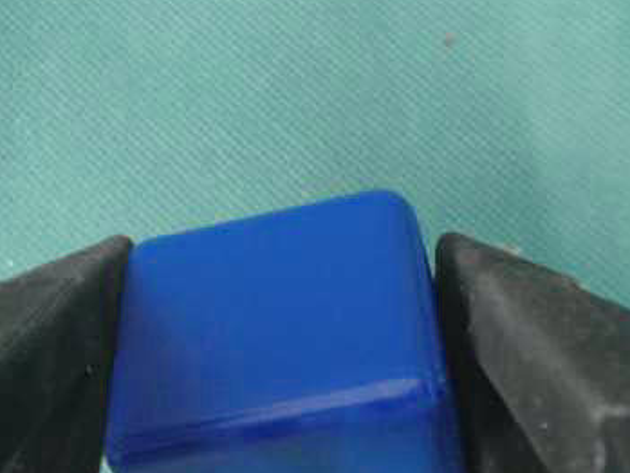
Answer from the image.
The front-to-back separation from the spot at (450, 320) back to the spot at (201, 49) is 73 millimetres.
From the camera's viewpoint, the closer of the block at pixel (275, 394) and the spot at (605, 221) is the block at pixel (275, 394).
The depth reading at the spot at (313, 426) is 127 millimetres.
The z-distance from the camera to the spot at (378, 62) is 217 millimetres.
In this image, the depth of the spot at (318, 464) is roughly 131 millimetres.
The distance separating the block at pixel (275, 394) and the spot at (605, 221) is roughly 98 millimetres.
